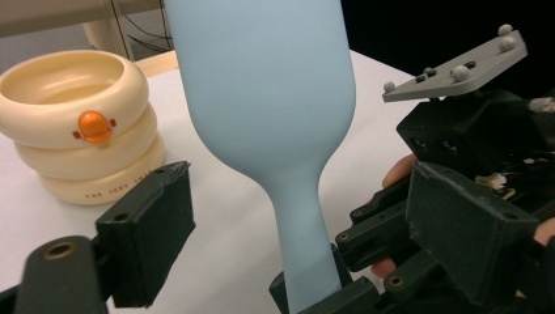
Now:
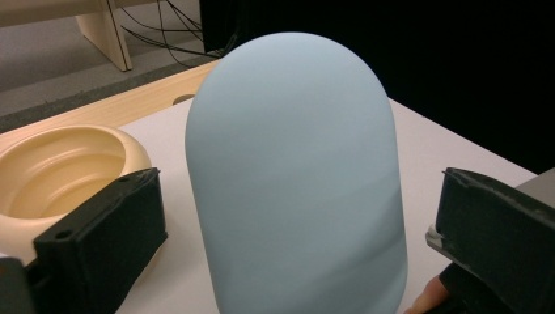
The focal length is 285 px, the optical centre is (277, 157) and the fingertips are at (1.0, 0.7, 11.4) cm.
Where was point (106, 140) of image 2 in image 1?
[109, 70]
